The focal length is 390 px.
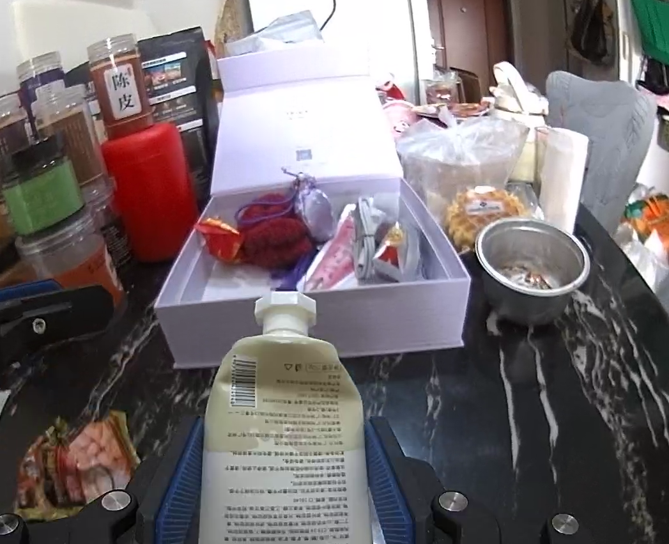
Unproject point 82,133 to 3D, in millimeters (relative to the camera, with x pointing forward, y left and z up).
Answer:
(307, 235, 143)

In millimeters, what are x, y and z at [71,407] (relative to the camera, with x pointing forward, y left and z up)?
(243, 203, -102)

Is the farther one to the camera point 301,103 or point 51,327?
point 301,103

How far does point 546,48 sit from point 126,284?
3.48 m

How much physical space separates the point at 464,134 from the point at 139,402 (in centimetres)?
42.9

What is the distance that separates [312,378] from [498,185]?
37.0 centimetres

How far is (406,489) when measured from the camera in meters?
0.08

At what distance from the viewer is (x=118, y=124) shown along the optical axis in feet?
1.19

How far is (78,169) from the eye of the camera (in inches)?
12.28

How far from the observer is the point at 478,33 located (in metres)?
3.15

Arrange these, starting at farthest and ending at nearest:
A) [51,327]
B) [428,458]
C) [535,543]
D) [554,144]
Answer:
1. [554,144]
2. [428,458]
3. [51,327]
4. [535,543]

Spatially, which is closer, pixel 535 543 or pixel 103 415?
pixel 535 543

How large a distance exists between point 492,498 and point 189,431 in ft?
0.56

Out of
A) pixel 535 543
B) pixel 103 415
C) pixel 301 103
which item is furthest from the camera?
pixel 301 103

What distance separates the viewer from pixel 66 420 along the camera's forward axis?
231 mm

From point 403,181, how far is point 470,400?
0.27 meters

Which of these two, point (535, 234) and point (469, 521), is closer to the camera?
point (469, 521)

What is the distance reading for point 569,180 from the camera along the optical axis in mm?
379

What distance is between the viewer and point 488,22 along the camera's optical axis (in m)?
3.06

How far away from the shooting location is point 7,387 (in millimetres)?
259

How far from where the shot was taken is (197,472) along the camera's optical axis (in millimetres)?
92

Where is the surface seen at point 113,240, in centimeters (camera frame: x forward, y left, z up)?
(36.3, 22.7, 3.9)

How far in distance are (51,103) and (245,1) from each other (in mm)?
1150
